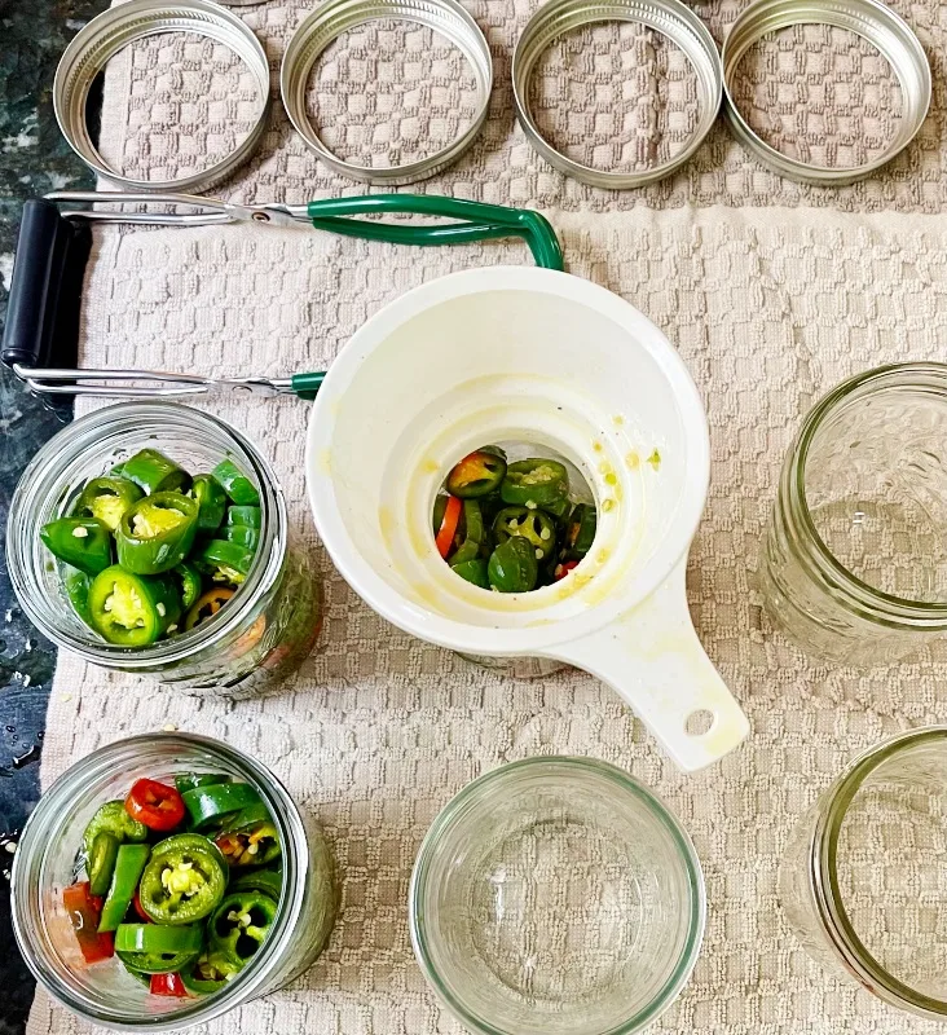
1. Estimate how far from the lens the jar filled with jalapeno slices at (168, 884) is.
47.1 cm
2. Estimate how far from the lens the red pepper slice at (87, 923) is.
48.0 cm
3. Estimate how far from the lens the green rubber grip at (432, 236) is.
57.6 cm
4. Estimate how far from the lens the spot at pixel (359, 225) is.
57.6 cm
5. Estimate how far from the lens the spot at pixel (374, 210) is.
56.9 cm
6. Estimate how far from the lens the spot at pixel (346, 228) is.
57.7 cm
